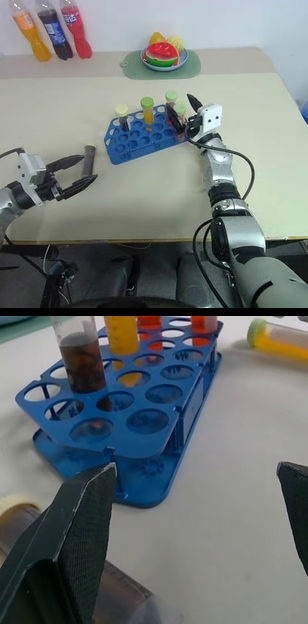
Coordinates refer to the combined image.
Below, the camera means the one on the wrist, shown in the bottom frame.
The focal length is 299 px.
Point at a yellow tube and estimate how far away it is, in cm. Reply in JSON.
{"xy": [297, 342], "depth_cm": 34.6}
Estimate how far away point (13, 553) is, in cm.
6.2
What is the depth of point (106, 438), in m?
0.186
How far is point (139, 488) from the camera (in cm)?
20.5
